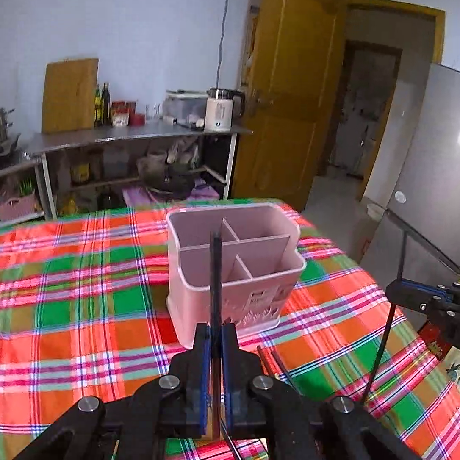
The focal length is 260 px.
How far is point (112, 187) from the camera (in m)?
1.515
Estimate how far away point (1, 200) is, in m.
0.893
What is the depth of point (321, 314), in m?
0.378
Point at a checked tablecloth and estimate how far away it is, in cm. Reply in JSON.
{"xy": [51, 306], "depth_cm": 31.9}
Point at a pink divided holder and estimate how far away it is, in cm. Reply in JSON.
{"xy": [235, 272], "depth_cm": 30.5}
